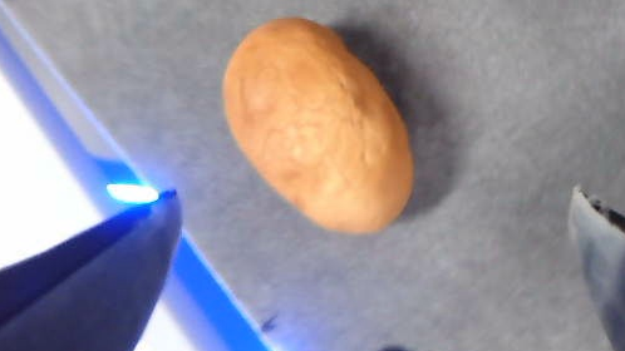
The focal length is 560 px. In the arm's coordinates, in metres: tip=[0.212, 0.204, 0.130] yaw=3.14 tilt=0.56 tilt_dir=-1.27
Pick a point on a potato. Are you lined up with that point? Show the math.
Potato: at (314, 120)
Spot straight below the gripper: (440, 213)
Offset right in the image ≈ -0.041 m
Offset up in the image ≈ 0.033 m
Image right, in the arm's axes = (cos(yaw), sin(yaw)) = (cos(3.14), sin(3.14)) = (-1.000, 0.002)
Image up, in the arm's axes = (-sin(yaw), cos(yaw)) = (-0.002, -1.000)
Move = offset right * image right + offset up * image up = -0.041 * (-1.000, 0.002) + 0.033 * (-0.002, -1.000) = (0.041, -0.033) m
New position = tip + move = (0.212, 0.204) + (0.041, -0.033) = (0.253, 0.171) m
Distance to move = sqrt(0.041^2 + (-0.033)^2) = 0.053 m
Lined up (within 0.02 m)? 0.053 >= 0.02, so no
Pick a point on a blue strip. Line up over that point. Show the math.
Blue strip: at (188, 293)
Spot straight below the gripper: (440, 213)
Offset right in the image ≈ -0.023 m
Offset up in the image ≈ -0.007 m
Image right, in the arm's axes = (cos(yaw), sin(yaw)) = (cos(3.14), sin(3.14)) = (-1.000, 0.002)
Image up, in the arm's axes = (-sin(yaw), cos(yaw)) = (-0.002, -1.000)
Move = offset right * image right + offset up * image up = -0.023 * (-1.000, 0.002) + (-0.007) * (-0.002, -1.000) = (0.023, 0.007) m
New position = tip + move = (0.212, 0.204) + (0.023, 0.007) = (0.235, 0.211) m
Distance to move = sqrt(0.023^2 + 0.007^2) = 0.024 m
Already lined up (within 0.02 m)? 0.024 >= 0.02, so no
